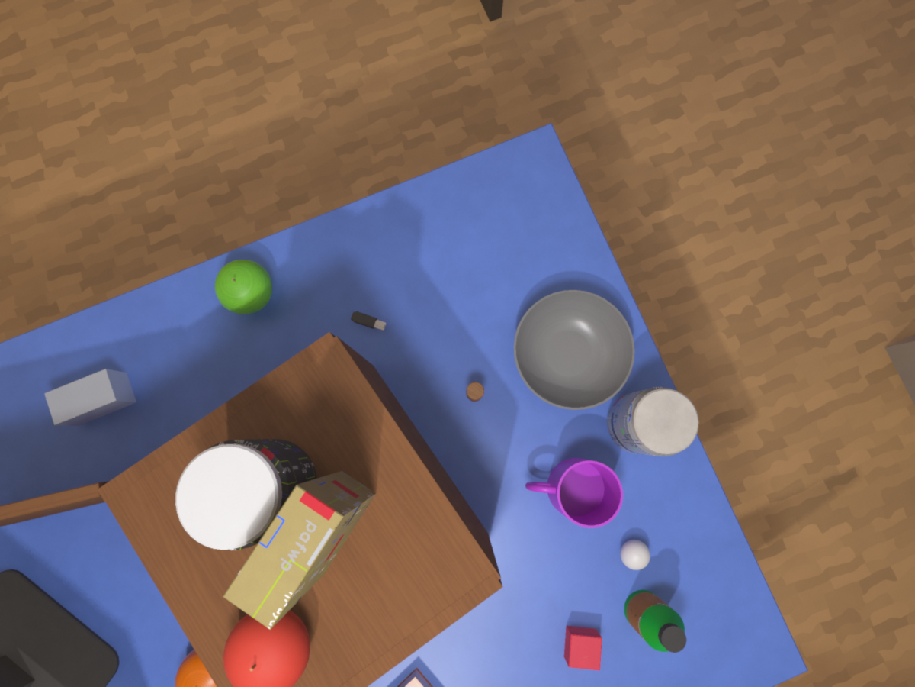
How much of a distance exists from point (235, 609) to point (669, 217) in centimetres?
167.0

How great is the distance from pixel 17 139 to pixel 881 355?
8.823ft

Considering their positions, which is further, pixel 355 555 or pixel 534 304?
pixel 534 304

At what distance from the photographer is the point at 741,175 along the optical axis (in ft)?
6.286

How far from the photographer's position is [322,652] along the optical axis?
1.995 ft

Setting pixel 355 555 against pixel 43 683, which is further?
pixel 43 683

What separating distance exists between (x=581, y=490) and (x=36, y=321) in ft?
5.709

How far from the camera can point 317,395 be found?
0.644 m

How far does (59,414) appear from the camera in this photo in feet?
2.842

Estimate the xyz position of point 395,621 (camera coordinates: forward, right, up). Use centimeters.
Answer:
(61.2, -6.1, -27.1)

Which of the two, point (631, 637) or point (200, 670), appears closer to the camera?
point (200, 670)

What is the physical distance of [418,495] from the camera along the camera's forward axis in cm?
62.9

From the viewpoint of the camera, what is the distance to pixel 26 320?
6.102 ft

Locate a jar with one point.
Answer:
(239, 490)

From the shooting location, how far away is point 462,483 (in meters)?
0.906

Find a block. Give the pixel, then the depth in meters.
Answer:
[582, 648], 0.834 meters

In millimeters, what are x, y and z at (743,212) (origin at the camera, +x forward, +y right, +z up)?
(1899, 866, 396)

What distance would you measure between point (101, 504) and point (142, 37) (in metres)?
1.689

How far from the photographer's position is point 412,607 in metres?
0.614
